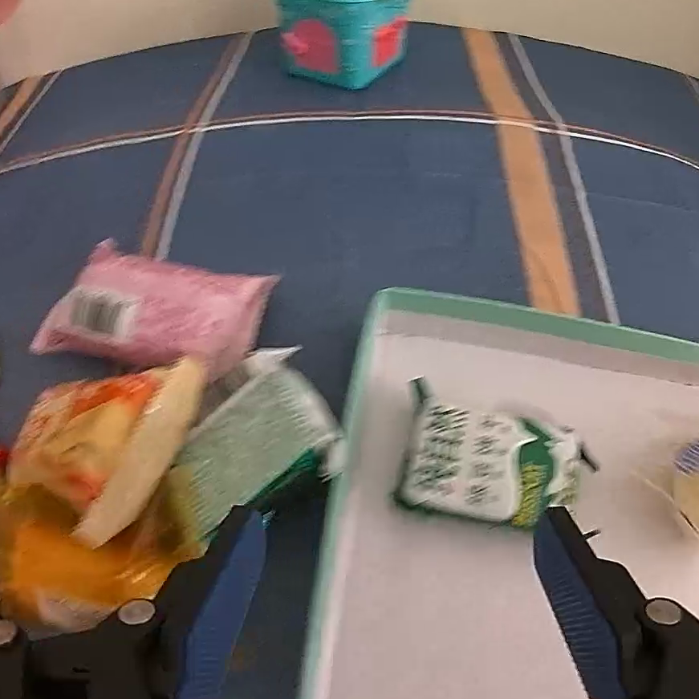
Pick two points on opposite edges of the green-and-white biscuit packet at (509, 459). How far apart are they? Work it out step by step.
Actual span ~ 6.4 cm
Edge pixels: (408, 442), (579, 472)
Span in pixels = sqrt((579 - 408)**2 + (472 - 442)**2) = 174 px
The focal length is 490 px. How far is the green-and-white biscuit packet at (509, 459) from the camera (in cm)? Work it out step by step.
Distance = focal length * actual span / span in pixels = 490 * 6.4 / 174 = 18.0 cm
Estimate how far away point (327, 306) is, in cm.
22.3
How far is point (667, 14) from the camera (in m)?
0.32
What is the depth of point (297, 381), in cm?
17.3
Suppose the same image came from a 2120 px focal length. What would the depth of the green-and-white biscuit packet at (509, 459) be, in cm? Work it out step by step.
Distance = focal length * actual span / span in pixels = 2120 * 6.4 / 174 = 78.0 cm
